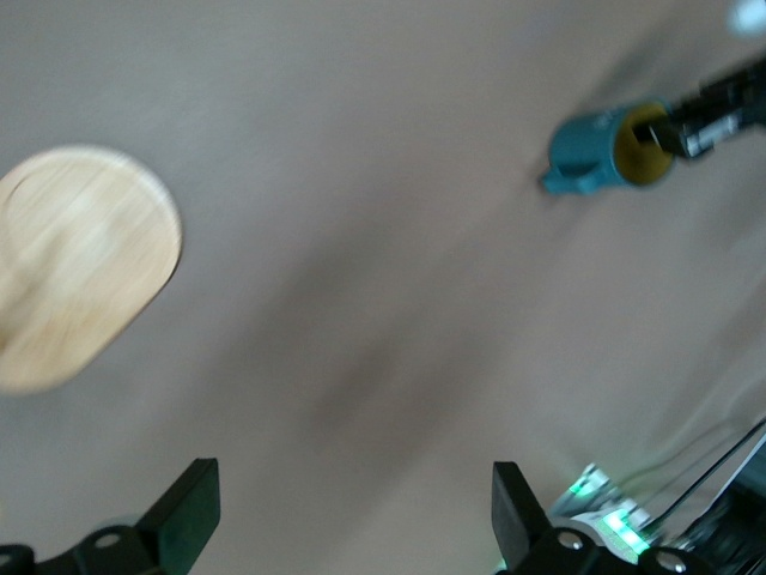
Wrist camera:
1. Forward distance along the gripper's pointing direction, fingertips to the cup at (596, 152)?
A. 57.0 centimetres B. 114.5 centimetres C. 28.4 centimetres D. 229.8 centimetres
C
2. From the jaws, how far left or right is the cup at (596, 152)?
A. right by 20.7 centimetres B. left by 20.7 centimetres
A
